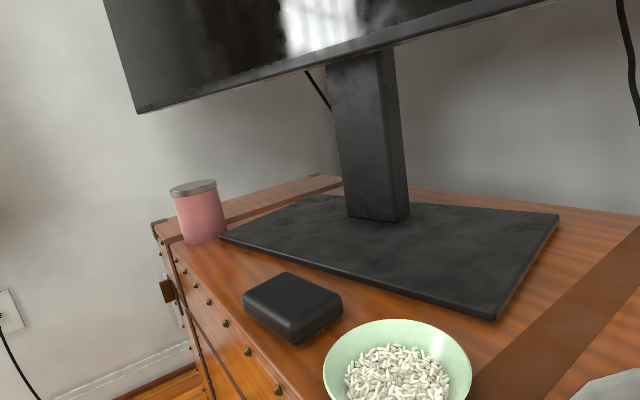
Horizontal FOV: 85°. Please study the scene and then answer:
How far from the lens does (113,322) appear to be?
1.017 m

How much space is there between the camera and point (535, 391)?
210 mm

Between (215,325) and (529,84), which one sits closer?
(215,325)

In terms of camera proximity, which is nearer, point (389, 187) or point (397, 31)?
point (397, 31)

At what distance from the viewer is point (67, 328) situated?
0.963 metres

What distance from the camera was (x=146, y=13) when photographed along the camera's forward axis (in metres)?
0.656

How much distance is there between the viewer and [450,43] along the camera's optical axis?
2.490 ft

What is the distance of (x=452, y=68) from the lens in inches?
30.38

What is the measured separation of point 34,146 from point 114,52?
1.019 feet

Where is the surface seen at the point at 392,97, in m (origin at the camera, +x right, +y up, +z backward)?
(0.091, 0.129, -0.437)

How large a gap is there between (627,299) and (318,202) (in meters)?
0.447

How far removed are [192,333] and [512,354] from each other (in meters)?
0.593

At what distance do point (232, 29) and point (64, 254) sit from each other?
0.809 meters

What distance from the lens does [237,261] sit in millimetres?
474

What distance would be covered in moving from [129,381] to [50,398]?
0.636 feet

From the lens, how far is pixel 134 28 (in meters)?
0.709

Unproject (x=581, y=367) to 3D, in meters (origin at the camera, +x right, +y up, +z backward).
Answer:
(0.167, -0.107, -0.221)

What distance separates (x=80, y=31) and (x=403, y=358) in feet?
3.476

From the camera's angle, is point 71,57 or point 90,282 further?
point 90,282

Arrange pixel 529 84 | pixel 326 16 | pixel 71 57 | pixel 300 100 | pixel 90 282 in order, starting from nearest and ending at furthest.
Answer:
1. pixel 326 16
2. pixel 529 84
3. pixel 71 57
4. pixel 90 282
5. pixel 300 100

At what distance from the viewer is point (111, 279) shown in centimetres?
99.7

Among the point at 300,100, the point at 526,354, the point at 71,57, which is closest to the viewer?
the point at 526,354

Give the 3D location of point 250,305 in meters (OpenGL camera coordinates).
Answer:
(-0.065, -0.098, -0.323)
